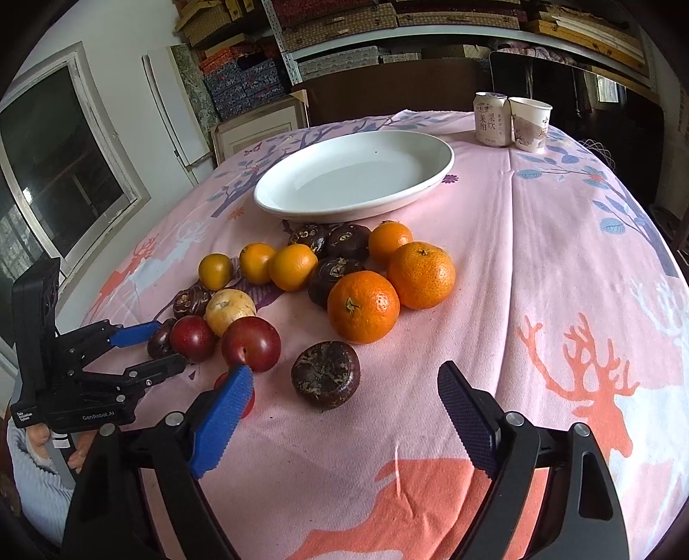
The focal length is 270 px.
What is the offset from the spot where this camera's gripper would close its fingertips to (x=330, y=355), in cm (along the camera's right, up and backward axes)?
(-1.0, 0.1, -2.1)

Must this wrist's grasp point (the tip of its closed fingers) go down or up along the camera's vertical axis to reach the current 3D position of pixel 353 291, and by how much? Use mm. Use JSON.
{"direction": "up", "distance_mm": 38}

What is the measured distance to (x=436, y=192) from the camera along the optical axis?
272mm

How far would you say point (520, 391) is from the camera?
12.0 centimetres

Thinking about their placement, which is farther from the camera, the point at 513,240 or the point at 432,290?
the point at 513,240

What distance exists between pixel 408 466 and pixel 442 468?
0.70 inches

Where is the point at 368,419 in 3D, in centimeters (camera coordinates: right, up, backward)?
(1.2, -7.0, -13.6)

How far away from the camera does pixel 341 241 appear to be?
0.222 m

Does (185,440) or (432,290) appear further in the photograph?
(432,290)

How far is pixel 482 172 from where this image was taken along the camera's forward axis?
281 mm

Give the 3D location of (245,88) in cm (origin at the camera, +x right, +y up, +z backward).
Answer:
(-57.5, 117.2, -109.7)

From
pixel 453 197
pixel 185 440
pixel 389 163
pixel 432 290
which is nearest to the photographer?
pixel 185 440

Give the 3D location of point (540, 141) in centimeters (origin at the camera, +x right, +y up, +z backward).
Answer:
(30.2, 23.6, -27.8)

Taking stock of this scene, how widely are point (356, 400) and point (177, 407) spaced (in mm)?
147

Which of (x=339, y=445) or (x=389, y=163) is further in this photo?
(x=389, y=163)

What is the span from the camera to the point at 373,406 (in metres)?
0.141

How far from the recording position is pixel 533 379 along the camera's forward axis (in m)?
0.121

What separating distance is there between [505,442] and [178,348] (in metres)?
0.216

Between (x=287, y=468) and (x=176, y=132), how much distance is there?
5.437ft

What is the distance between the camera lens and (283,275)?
0.207 metres

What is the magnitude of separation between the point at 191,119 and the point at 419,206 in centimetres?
160.5

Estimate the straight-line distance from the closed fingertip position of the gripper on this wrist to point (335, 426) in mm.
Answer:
40

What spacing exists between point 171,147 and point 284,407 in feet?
5.174

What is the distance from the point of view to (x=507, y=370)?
131mm

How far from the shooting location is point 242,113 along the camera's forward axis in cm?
116.3

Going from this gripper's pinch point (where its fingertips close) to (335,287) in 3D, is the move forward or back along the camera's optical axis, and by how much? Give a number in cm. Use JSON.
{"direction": "forward", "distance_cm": 3.2}

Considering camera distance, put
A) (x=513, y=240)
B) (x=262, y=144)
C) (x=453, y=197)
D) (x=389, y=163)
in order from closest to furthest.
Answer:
(x=513, y=240) < (x=453, y=197) < (x=389, y=163) < (x=262, y=144)
